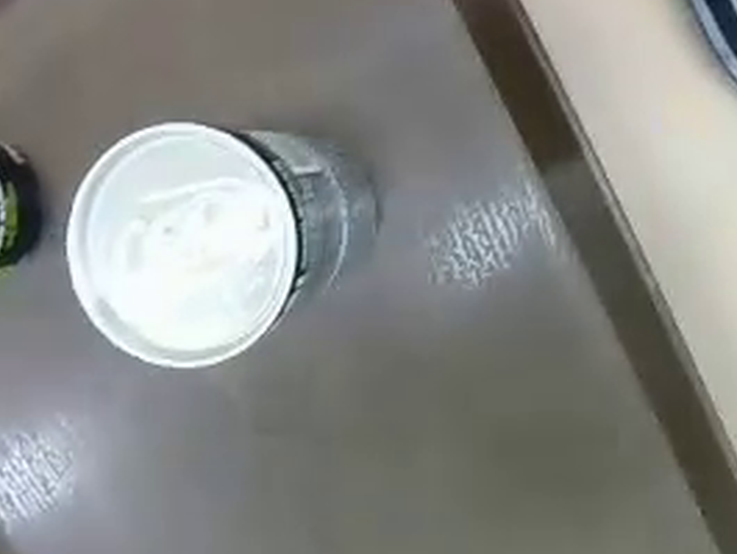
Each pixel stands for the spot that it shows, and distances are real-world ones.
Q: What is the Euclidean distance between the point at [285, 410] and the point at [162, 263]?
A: 135 mm
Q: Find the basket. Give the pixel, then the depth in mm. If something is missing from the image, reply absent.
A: absent
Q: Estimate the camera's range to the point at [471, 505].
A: 333 mm
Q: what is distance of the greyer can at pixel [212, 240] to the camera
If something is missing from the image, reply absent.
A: 213 mm
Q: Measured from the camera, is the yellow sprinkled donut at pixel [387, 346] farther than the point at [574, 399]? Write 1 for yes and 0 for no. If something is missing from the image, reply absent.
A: absent
